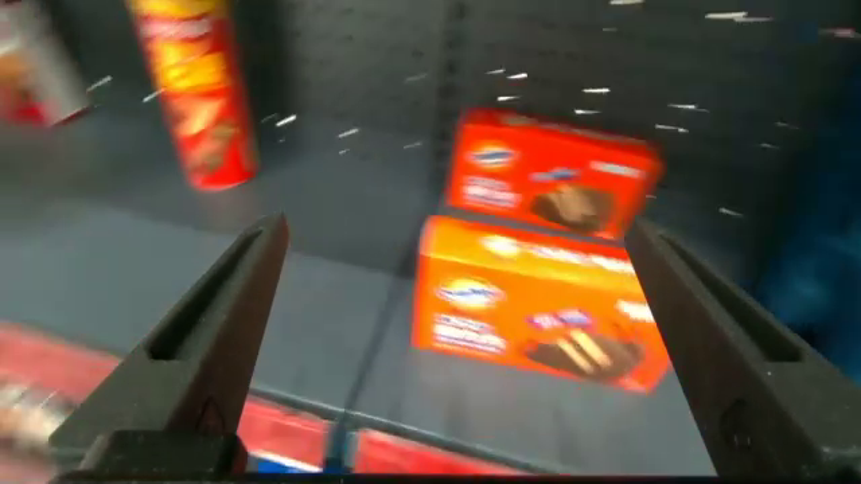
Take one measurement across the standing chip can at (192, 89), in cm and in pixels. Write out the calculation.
Physical span: about 7.4 cm
Opposite edges: (160, 100), (238, 74)
Apparent span = sqrt((238 - 160)^2 + (100 - 74)^2) = 82 px
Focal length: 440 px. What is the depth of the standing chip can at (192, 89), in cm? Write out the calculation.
Distance = focal length * physical span / apparent span = 440 * 7.4 / 82 = 39.7 cm
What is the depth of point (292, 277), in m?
0.38
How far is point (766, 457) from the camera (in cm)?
7.0
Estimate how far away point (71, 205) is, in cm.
42.8
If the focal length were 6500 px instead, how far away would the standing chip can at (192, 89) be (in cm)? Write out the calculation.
Distance = focal length * physical span / apparent span = 6500 * 7.4 / 82 = 586.6 cm
